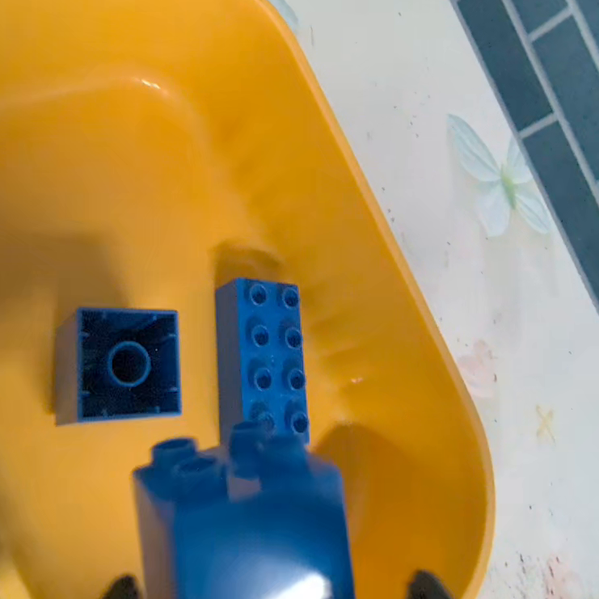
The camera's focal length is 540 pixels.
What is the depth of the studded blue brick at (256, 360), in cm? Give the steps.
Actual size ≈ 3.5 cm
Endpoints: (217, 362), (303, 359)
Size in pixels = √((303 − 217)² + (362 − 359)²) = 86 px
Depth = focal length × actual size / size in pixels = 540 × 3.5 / 86 = 22.0 cm
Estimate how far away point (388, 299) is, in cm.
21.1
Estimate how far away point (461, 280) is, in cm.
33.7
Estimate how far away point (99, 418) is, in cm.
16.0
